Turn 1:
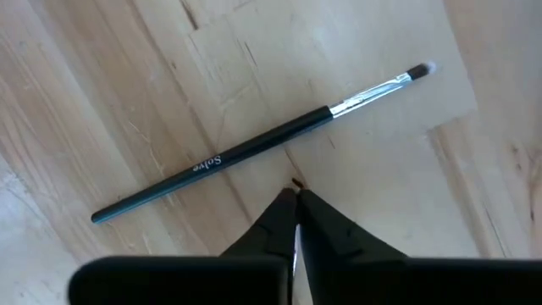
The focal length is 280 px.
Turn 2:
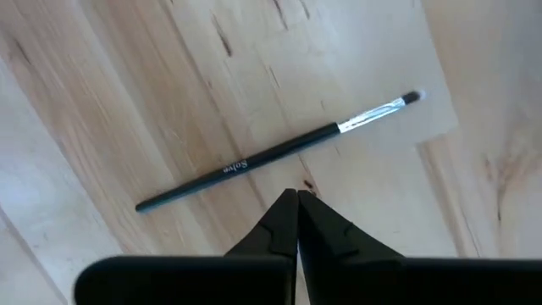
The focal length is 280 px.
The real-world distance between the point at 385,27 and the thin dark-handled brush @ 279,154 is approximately 7.1 cm.
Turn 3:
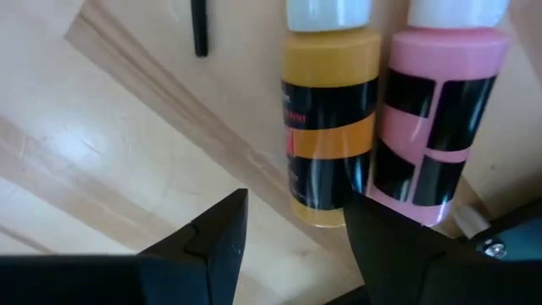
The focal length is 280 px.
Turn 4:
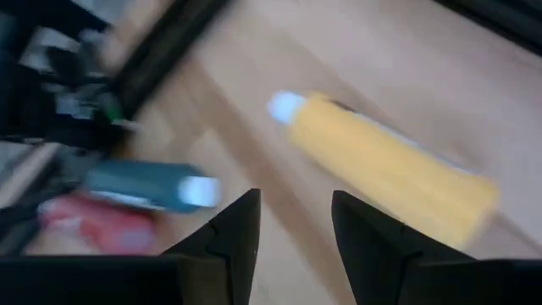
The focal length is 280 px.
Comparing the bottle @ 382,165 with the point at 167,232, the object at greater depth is the point at 167,232.
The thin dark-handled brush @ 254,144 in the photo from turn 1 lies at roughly 10.0 cm from the camera.
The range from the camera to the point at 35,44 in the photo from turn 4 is 53.7 cm.
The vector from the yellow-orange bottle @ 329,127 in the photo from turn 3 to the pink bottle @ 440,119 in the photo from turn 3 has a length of 3.6 cm.
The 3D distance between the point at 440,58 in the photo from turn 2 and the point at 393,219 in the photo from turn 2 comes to 7.6 cm.
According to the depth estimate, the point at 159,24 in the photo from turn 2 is 11.7 cm from the camera.
